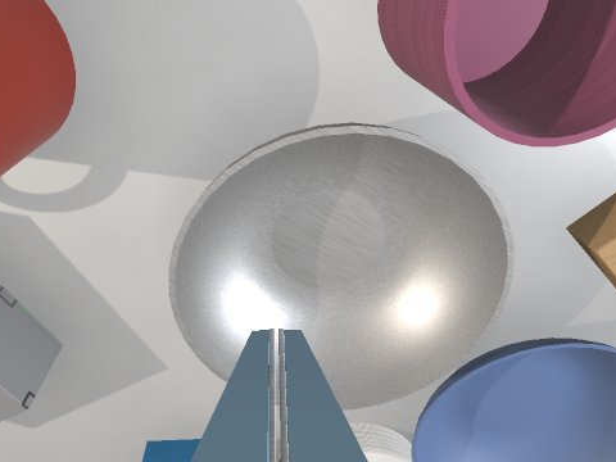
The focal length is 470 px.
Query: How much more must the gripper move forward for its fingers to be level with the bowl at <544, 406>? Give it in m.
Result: 0.159 metres.
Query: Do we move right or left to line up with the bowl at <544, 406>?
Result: Right.
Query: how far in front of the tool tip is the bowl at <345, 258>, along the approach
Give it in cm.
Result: 15.4 centimetres.
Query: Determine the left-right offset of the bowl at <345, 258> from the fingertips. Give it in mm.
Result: Right by 41 millimetres.
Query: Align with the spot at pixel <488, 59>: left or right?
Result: Right.
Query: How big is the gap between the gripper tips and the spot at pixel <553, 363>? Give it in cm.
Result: 29.0 centimetres.
